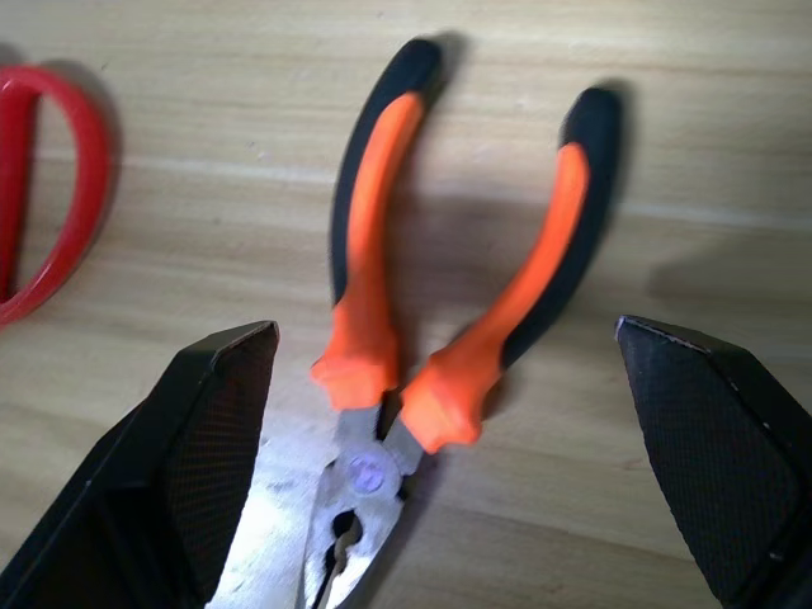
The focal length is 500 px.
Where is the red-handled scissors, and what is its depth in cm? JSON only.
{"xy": [23, 83], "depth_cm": 16.3}
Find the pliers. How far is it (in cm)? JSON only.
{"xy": [362, 495], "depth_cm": 12.4}
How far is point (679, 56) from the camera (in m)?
0.12
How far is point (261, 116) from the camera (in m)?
0.15
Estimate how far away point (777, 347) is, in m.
0.12
